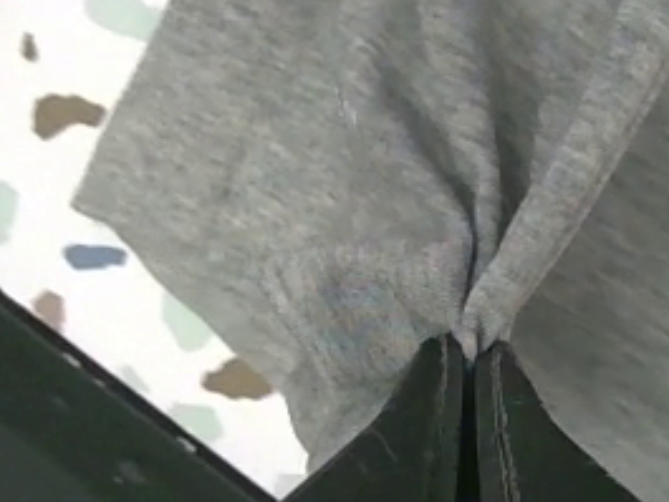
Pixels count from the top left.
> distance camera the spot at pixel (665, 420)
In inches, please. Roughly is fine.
8 in, roughly.
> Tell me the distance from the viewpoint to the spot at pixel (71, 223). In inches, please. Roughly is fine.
Around 10 in.
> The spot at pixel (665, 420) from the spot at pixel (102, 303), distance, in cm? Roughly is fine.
~13 cm
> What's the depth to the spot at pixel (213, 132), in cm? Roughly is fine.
Maybe 22 cm.
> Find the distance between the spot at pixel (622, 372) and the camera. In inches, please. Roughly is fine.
The spot at pixel (622, 372) sits about 8 in away.
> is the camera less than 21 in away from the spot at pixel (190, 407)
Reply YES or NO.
YES
